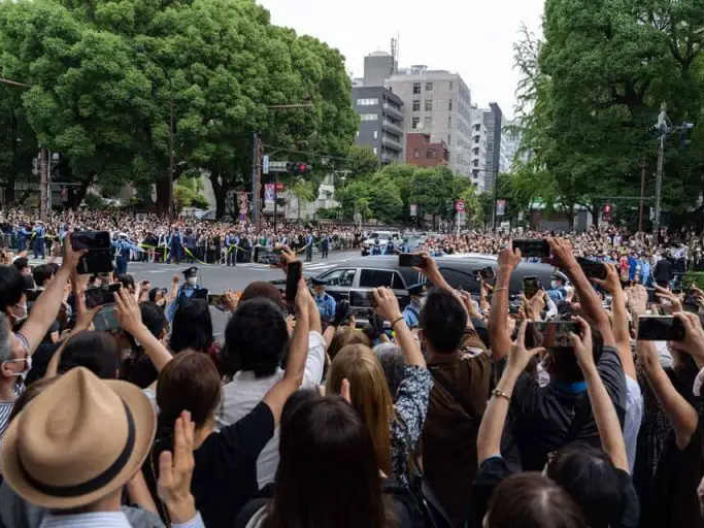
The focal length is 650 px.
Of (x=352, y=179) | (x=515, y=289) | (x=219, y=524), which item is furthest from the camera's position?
(x=352, y=179)

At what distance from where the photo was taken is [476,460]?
3.14 metres

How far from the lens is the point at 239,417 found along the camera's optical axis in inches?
109

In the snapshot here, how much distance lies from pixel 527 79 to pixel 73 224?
27.2m

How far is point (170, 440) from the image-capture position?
244 centimetres

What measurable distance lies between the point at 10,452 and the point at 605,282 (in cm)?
282

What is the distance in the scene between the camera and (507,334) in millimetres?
3242

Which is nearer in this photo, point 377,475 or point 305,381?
point 377,475

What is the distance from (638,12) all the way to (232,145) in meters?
22.5

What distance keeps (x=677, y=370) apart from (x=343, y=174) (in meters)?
67.9

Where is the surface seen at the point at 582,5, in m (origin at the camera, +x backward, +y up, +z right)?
(-30.33, 12.19, 10.91)

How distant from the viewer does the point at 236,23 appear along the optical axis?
37.7 metres

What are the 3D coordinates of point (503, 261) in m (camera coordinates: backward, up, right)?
(-3.52, 0.01, 0.83)

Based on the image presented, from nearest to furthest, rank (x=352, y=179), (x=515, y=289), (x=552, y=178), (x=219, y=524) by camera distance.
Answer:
(x=219, y=524), (x=515, y=289), (x=552, y=178), (x=352, y=179)

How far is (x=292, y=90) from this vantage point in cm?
3945

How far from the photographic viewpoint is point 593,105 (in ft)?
106

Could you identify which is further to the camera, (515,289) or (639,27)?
(639,27)

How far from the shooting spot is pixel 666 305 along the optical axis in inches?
152

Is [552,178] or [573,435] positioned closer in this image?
[573,435]

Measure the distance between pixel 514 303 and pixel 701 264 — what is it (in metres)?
20.7

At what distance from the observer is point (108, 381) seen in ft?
6.57

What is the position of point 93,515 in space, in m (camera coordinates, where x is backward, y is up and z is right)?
(-1.72, -0.66, -0.68)

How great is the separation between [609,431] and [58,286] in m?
2.95
